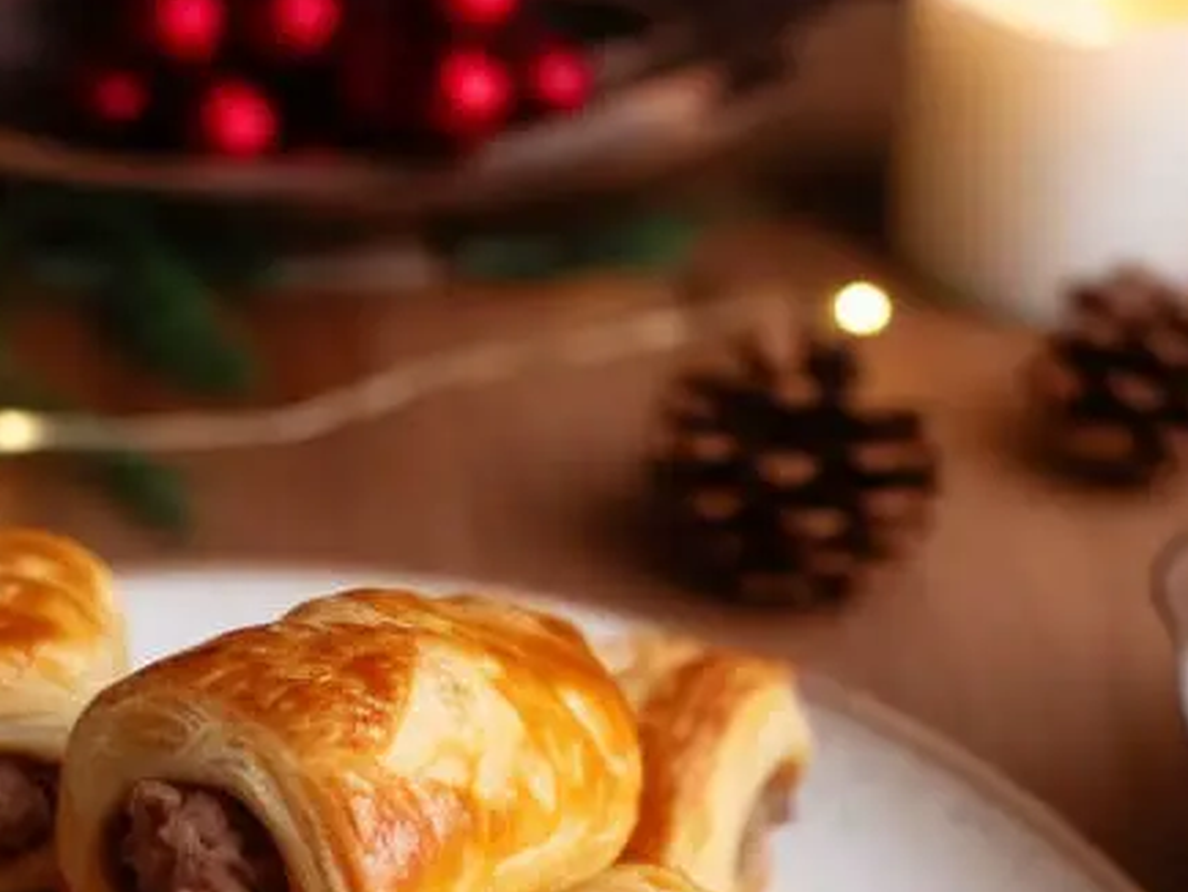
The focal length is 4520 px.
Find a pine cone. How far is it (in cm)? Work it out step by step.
Position in the image: (789, 471)
Opposite edges: (674, 384), (891, 554)
Span in the image = √((891 - 674)² + (554 - 384)²) = 276 px
True span ≈ 4.9 cm
Distance from the camera = focal length · true span / span in the image = 4520 · 4.9 / 276 = 80.2 cm
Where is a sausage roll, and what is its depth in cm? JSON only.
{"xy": [332, 808], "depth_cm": 60.3}
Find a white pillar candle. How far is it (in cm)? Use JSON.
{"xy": [1074, 72], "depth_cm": 84.1}
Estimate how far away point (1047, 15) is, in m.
0.861
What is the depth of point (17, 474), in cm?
83.2
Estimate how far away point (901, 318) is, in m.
0.882
